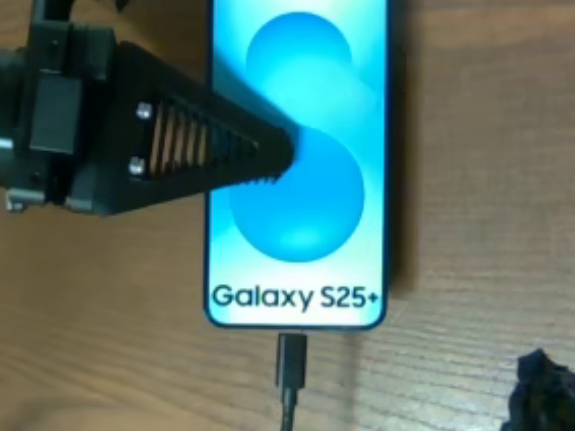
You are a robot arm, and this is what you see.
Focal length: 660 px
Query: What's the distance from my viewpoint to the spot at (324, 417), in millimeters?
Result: 322 mm
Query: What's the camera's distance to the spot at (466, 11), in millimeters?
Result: 295 mm
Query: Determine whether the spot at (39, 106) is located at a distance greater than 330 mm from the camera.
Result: no
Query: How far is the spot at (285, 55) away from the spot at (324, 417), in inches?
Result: 6.6 in
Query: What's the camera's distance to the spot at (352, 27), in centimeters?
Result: 27.9 cm
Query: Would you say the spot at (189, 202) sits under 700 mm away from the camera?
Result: yes
